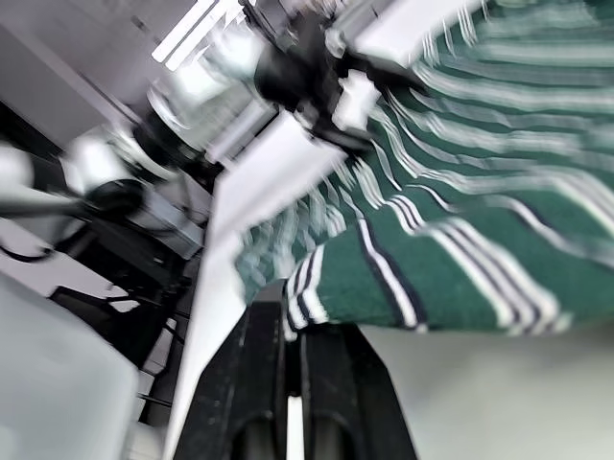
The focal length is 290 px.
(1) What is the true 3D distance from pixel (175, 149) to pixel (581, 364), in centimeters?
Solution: 37.0
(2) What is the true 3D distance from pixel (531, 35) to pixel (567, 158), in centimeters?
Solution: 14.5
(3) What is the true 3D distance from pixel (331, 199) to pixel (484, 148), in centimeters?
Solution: 12.9
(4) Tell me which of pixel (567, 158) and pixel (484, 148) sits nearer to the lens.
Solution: pixel (567, 158)
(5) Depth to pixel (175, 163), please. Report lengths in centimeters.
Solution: 33.8
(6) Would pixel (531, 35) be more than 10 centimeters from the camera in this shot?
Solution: yes
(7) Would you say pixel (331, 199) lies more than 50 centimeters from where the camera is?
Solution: no
